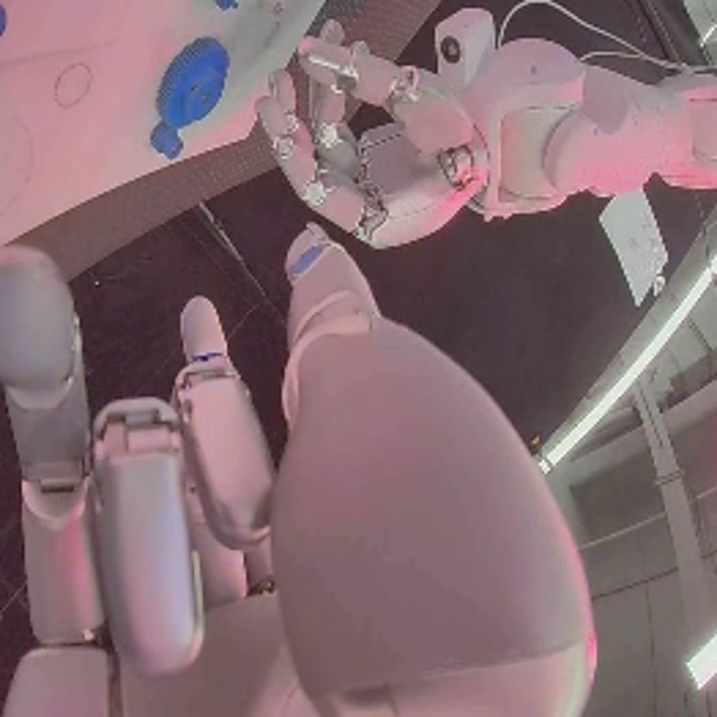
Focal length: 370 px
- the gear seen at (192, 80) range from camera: 213mm.
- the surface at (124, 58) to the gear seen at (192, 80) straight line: 57mm.
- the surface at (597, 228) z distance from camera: 1045mm.
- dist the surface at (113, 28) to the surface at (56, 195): 104mm.
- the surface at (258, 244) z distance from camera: 1081mm.
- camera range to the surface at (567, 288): 1093mm.
